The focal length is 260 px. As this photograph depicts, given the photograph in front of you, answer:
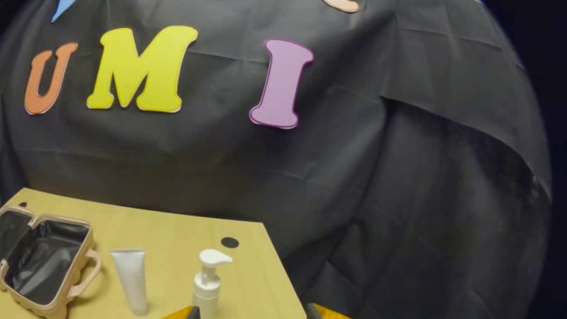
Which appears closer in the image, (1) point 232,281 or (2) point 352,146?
(1) point 232,281

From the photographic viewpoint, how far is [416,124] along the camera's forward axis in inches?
32.97

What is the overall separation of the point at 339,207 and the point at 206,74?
2.370 feet

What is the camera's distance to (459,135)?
68.9 centimetres

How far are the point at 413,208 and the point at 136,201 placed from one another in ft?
3.08

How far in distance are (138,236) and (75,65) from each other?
0.68 meters

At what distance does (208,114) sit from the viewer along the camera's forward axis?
0.74 m

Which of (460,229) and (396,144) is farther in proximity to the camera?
(396,144)

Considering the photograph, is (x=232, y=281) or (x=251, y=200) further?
(x=251, y=200)

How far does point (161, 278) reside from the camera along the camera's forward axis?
1.570 ft

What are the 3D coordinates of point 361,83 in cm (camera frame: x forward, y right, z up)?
(88.6, 28.9, 32.9)

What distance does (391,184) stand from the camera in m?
0.89

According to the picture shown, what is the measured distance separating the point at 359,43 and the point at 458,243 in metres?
0.82

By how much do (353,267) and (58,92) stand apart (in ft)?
4.34

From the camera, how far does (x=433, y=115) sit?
0.78 metres

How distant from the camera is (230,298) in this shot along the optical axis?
0.49m

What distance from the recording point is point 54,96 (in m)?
0.56

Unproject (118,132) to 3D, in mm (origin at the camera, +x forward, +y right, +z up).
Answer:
(673, -493, 124)

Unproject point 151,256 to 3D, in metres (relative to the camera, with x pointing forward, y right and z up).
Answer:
(0.543, -0.335, -0.266)

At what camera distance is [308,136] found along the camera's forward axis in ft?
2.85

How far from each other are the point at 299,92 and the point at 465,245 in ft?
2.44
